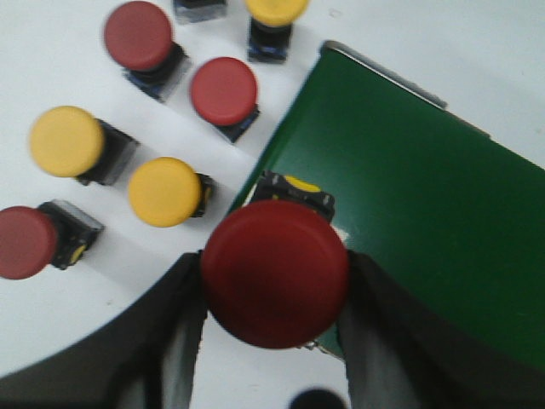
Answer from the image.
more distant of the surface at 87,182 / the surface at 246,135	surface at 246,135
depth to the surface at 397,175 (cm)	24.3
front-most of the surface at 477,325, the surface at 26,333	surface at 477,325
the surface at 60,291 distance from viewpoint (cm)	29.3
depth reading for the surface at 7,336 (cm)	28.9
